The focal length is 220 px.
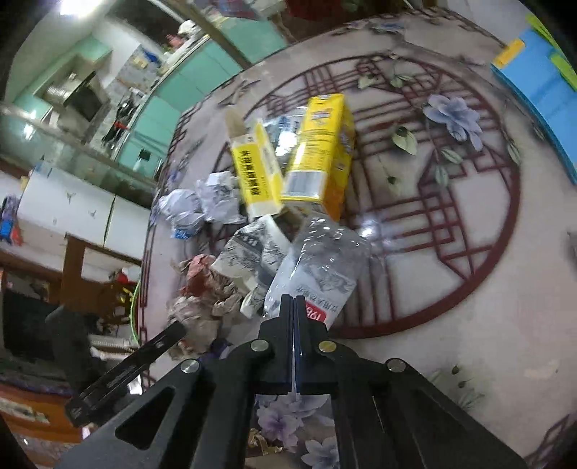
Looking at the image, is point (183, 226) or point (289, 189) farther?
point (183, 226)

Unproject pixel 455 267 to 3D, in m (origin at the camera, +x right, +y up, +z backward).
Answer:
(0.141, -0.020, -0.148)

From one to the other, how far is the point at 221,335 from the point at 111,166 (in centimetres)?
179.9

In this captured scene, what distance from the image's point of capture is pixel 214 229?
311mm

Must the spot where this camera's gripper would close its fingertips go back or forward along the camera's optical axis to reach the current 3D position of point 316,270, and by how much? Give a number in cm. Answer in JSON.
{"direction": "forward", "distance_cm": 2.7}

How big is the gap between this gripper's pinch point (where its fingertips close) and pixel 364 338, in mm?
90

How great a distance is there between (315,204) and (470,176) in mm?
161

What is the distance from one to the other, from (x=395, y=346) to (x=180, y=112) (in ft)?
10.330

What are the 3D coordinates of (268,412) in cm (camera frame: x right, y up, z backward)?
(-2.2, -18.6, -19.3)

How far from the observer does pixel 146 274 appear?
39.9 centimetres

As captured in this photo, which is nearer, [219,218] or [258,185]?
[258,185]

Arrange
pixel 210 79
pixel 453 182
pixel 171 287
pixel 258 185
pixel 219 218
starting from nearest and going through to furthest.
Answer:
pixel 453 182 < pixel 258 185 < pixel 219 218 < pixel 171 287 < pixel 210 79

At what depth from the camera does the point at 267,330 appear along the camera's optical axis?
92 mm

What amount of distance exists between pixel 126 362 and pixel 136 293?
57.2 cm

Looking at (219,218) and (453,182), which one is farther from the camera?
(219,218)

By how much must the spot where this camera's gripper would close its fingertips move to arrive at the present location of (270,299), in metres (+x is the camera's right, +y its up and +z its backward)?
(-0.015, -0.005, -0.032)

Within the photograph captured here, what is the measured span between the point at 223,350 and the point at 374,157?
28.1 cm

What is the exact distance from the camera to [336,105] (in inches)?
7.35

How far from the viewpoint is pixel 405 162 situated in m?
0.195

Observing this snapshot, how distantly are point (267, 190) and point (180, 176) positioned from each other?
307mm

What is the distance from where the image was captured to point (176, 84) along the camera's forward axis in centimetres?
187.7

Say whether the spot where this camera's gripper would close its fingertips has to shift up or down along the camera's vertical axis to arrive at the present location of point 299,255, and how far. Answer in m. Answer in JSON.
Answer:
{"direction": "up", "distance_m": 0.028}

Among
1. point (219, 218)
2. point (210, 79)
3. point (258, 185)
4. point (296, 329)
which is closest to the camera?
point (296, 329)

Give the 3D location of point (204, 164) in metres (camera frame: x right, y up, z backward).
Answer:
(-0.162, 0.152, -0.388)

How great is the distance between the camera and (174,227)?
32.4 cm

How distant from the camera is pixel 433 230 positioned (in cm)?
16.6

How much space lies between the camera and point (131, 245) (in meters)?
1.482
